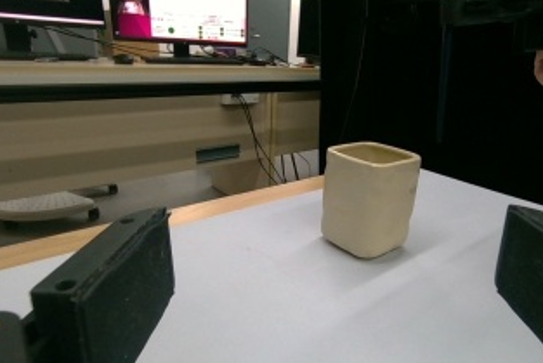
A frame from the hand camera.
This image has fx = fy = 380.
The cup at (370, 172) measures 0.094 m across.
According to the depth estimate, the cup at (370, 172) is 0.363 m from the camera.
